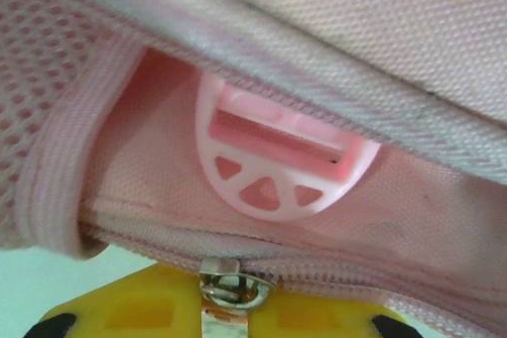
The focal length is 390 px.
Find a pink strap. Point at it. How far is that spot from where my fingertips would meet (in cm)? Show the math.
Where the fingertips would meet: at (226, 276), depth ≈ 9.3 cm
Pink strap: at (51, 181), depth ≈ 6.3 cm
Ahead = object depth − fingertip depth = 6.3 − 9.3 = -3.0 cm
Right of the fingertips ≈ -2.9 cm
Down from the fingertips ≈ -2.7 cm
Total distance = √(ahead² + right² + down²) = √((-3.0)² + (-2.9)² + (-2.7)²) = 5.0 cm
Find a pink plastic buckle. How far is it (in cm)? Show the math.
Position in the image: (278, 163)
Edge pixels: (197, 131), (345, 192)
Size in the image = √((345 − 197)² + (192 − 131)²) = 160 px
Actual size ≈ 2.7 cm
Distance = focal length × actual size ÷ size in the image = 390 × 2.7 ÷ 160 = 6.6 cm
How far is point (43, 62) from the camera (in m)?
0.066
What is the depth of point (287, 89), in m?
0.050
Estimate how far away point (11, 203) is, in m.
0.063
